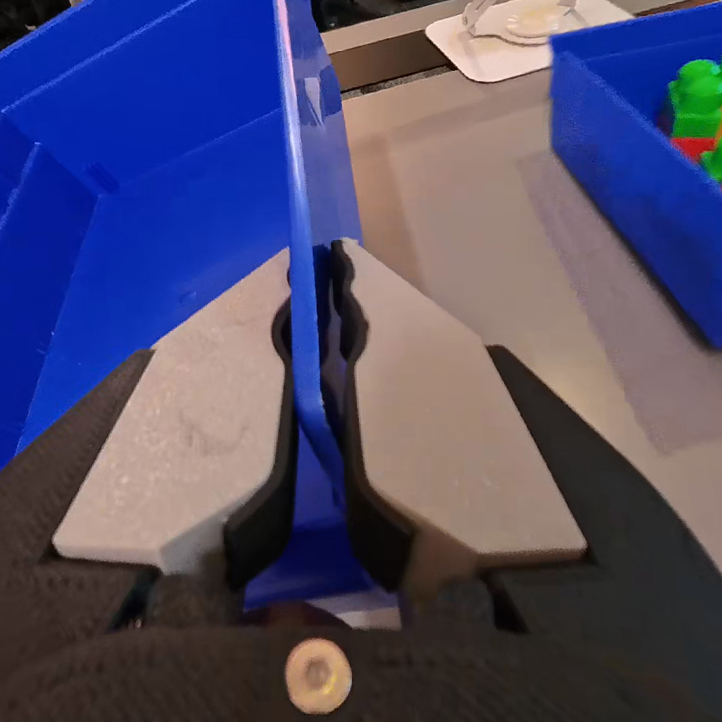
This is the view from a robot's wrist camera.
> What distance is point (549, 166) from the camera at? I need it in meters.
0.509 meters
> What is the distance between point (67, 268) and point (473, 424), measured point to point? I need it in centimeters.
30.5 centimeters
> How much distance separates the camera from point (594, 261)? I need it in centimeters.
44.3 centimeters
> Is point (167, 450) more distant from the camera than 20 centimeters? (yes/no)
no
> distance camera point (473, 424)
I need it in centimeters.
8.4 centimeters
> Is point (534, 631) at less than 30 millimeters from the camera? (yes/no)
no
